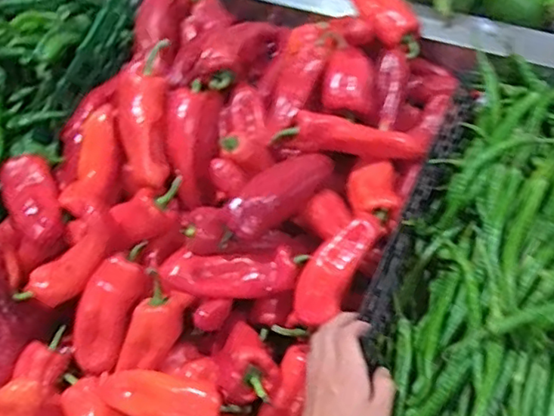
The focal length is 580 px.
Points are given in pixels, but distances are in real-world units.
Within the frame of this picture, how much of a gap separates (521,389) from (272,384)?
0.823 feet

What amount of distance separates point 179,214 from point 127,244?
0.066 meters

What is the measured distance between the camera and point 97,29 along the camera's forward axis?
2.767 feet

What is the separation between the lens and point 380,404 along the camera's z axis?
0.529 metres

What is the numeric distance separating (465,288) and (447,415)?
0.132 meters

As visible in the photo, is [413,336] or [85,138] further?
[85,138]

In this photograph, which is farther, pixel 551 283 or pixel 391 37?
pixel 391 37

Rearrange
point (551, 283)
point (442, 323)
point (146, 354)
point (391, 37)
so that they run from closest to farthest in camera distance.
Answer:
1. point (551, 283)
2. point (442, 323)
3. point (146, 354)
4. point (391, 37)

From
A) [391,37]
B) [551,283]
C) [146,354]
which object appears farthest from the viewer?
[391,37]

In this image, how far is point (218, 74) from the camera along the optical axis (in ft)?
2.415

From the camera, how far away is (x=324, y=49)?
714mm

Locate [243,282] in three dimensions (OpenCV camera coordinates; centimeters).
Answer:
(-3.1, 8.2, 64.8)

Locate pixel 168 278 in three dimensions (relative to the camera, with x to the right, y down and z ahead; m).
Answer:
(-0.111, 0.078, 0.659)

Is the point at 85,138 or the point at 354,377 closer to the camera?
the point at 354,377

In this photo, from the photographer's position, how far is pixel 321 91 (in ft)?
2.335

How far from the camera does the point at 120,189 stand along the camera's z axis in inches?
29.48

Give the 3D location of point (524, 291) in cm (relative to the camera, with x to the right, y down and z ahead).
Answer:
(24.7, 8.4, 54.1)

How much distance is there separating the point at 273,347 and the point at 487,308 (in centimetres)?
26.9

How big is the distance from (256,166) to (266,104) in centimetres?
10.2

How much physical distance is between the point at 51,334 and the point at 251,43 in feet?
1.446

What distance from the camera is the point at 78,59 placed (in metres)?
0.821

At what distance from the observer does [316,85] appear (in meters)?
0.712

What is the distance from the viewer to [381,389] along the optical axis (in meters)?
0.539
